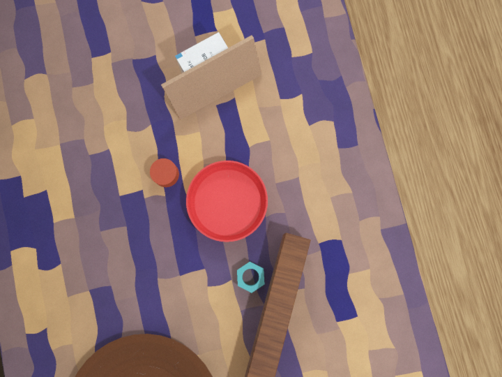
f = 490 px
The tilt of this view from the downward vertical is 8°.
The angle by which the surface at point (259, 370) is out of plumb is 90°.
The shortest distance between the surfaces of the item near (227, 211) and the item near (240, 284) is 3 cm.
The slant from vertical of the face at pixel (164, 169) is 90°.
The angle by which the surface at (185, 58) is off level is 0°.
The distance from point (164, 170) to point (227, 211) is 11 cm.
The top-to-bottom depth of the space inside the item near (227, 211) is 2 cm.
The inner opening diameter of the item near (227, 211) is 11 cm.
